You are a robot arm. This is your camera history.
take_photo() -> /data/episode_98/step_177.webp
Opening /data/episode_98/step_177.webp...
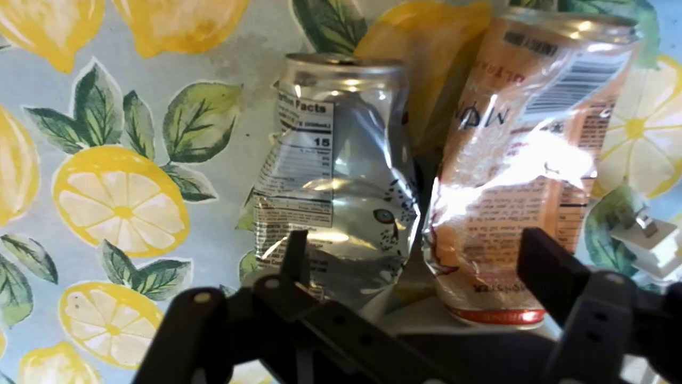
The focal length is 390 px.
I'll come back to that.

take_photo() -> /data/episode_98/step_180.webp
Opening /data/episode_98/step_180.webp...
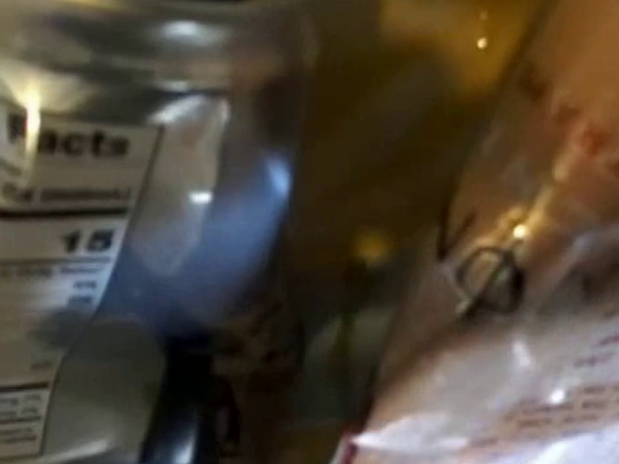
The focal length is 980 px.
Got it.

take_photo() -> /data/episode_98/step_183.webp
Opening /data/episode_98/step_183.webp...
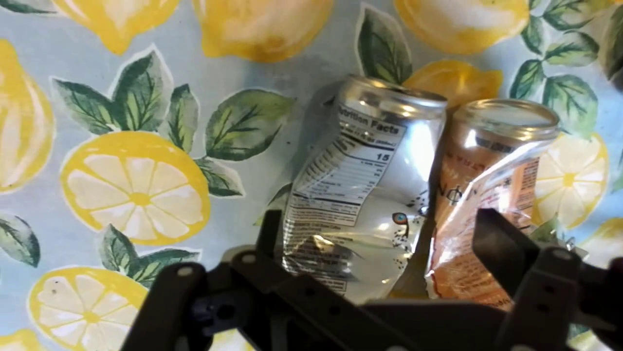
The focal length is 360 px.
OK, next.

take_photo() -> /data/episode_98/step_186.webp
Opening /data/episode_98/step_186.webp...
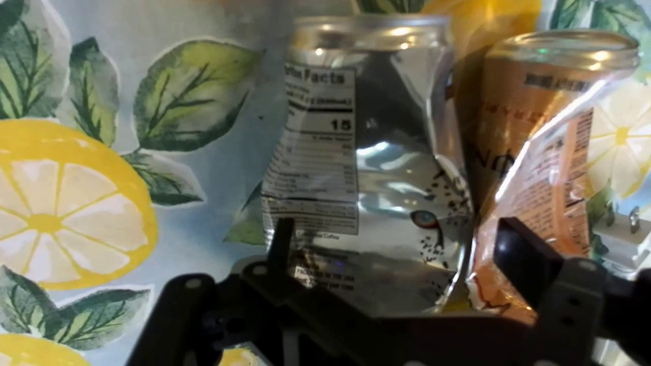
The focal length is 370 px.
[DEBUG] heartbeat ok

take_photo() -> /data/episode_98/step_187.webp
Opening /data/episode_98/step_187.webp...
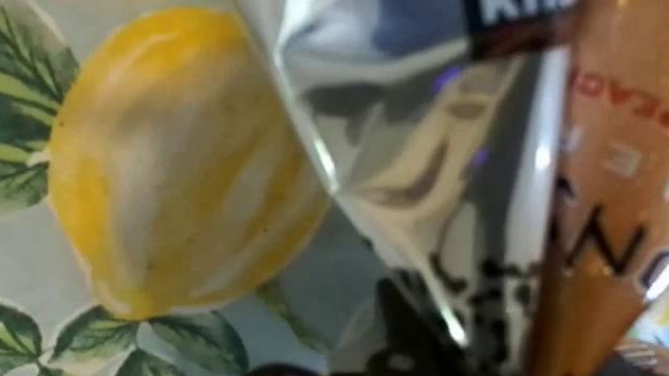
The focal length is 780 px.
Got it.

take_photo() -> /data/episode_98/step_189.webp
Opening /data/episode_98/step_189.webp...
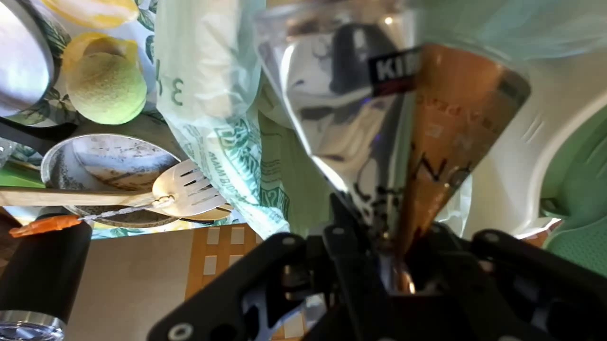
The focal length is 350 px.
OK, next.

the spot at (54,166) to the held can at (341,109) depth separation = 27.3 centimetres.
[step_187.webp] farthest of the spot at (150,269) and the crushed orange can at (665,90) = The spot at (150,269).
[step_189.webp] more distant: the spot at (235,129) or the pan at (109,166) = The pan at (109,166).
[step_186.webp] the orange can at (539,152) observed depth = 15.7 centimetres.
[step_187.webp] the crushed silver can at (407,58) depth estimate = 12.3 centimetres.
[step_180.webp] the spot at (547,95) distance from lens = 13.5 centimetres.
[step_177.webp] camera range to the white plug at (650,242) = 20.1 centimetres.
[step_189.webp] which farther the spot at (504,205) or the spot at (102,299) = The spot at (102,299).
